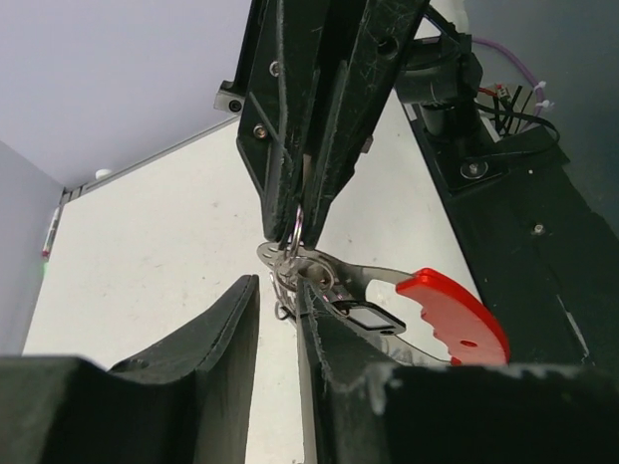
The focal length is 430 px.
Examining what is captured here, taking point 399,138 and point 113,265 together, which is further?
point 113,265

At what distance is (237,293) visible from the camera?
125 millimetres

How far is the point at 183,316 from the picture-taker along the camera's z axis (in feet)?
1.943

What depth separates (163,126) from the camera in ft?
2.833

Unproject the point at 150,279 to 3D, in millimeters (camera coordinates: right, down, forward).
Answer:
(-249, 74, 661)

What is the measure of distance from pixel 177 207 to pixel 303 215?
2.023ft

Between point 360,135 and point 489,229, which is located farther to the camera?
point 489,229

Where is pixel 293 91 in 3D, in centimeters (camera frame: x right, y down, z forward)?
(-0.6, -5.1, 15.5)

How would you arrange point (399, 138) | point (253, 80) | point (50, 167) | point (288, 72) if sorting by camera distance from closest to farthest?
point (288, 72), point (253, 80), point (399, 138), point (50, 167)

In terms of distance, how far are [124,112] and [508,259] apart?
729 millimetres

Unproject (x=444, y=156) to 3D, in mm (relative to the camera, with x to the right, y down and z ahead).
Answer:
(166, -93, 541)

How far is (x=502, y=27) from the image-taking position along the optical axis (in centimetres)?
63.0

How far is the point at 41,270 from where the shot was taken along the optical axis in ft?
2.751

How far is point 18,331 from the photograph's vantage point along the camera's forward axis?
2.447ft

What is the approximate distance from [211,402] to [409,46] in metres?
0.153

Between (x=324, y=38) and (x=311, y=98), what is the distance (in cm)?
2.9

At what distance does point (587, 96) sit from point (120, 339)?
688 mm

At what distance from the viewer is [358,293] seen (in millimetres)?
163

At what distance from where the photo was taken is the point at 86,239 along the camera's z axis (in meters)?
0.795

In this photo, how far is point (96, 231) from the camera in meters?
0.793

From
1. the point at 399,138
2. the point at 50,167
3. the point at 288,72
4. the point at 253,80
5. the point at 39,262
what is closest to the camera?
the point at 288,72

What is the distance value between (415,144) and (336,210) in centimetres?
13.7
